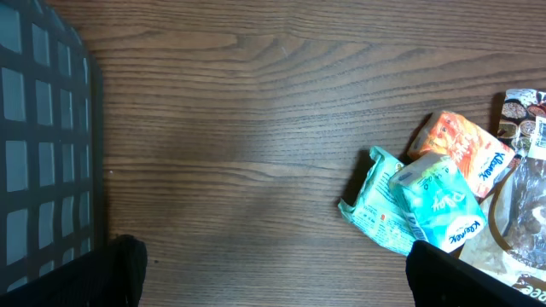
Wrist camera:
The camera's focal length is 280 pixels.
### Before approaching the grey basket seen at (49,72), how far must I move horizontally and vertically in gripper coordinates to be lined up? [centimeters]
13.7 cm to the left, 4.3 cm up

